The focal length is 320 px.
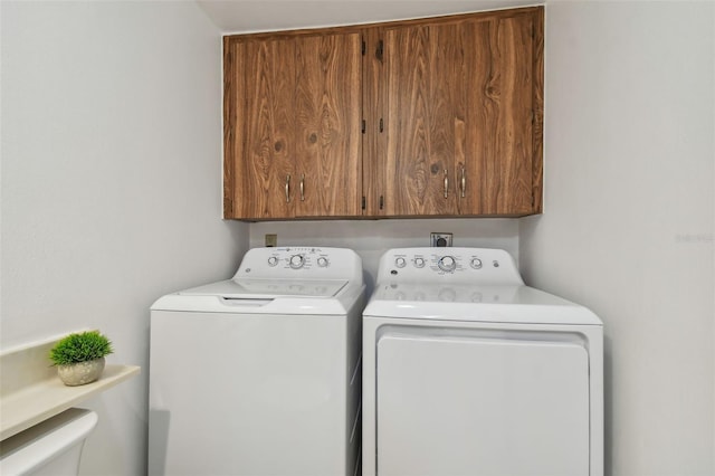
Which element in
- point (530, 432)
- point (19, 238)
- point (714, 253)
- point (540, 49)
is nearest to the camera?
point (714, 253)

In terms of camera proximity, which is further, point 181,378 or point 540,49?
point 540,49

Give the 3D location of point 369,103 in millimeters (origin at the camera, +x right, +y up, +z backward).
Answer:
(57, 656, -1561)

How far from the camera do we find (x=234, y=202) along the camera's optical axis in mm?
1656

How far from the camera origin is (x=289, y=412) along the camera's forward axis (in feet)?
3.26

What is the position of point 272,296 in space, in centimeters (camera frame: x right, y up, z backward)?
(-28, -19, -105)

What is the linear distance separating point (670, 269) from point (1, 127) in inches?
60.9

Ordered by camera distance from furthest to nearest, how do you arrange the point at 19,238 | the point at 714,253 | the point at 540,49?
the point at 540,49 → the point at 19,238 → the point at 714,253

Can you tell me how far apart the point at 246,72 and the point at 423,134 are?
3.14 ft

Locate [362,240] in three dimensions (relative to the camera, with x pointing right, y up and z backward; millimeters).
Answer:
(30, -17, -1893)

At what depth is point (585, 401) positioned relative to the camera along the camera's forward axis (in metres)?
0.90

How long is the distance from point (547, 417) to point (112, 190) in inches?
58.1

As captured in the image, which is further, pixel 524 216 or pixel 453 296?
pixel 524 216

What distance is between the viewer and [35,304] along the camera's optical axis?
80 centimetres

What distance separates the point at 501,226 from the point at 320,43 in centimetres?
135

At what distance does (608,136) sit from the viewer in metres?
0.97

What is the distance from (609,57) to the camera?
0.96 meters

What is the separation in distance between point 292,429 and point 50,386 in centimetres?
63

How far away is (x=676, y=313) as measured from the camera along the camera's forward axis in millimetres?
709

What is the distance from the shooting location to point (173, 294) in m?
1.12

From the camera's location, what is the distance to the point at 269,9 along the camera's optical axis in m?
1.47

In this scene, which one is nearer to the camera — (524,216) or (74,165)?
(74,165)

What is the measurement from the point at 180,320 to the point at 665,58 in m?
1.50
